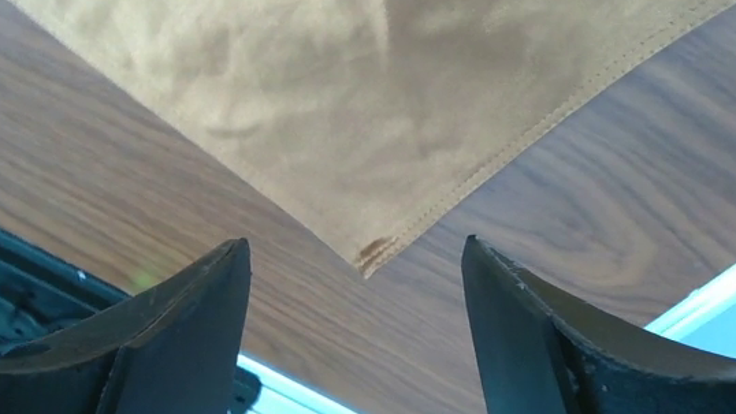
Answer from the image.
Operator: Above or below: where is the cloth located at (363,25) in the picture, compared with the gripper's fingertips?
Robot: above
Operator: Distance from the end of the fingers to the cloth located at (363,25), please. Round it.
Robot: 0.10 meters
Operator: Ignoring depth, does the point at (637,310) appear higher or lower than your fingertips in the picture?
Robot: lower
